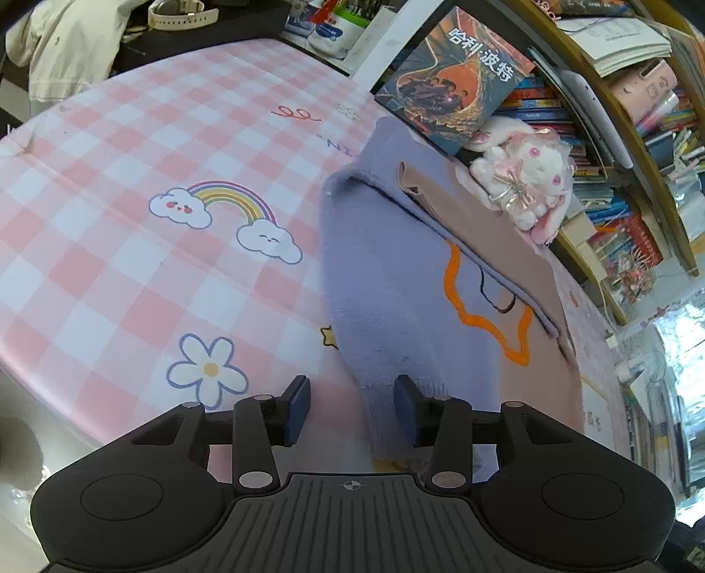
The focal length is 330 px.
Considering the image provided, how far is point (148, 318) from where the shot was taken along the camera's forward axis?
13.8cm

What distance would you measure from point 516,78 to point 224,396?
569 mm

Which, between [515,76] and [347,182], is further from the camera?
[515,76]

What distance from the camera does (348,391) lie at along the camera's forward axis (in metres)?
0.180

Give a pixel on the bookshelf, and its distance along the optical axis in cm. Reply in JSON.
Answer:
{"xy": [617, 176], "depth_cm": 56.8}

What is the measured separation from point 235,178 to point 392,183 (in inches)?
5.80

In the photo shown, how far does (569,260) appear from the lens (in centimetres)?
63.9

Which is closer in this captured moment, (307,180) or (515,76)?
(307,180)

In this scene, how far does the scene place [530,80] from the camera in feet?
1.494

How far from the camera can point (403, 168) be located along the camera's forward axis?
1.034 feet

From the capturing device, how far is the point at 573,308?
20.53 inches

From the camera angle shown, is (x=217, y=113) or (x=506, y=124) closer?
(x=217, y=113)

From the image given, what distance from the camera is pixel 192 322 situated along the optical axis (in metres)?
0.151

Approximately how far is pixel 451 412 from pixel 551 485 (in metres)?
0.043

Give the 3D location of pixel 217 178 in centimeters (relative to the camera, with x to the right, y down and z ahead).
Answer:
(-9.5, -8.8, 20.5)

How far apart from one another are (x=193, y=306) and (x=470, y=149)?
1.695 feet

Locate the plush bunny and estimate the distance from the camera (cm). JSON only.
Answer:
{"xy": [524, 185], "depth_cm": 47.8}

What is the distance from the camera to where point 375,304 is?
20.1 centimetres

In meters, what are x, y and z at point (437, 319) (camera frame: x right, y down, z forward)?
(0.064, 0.012, 0.244)
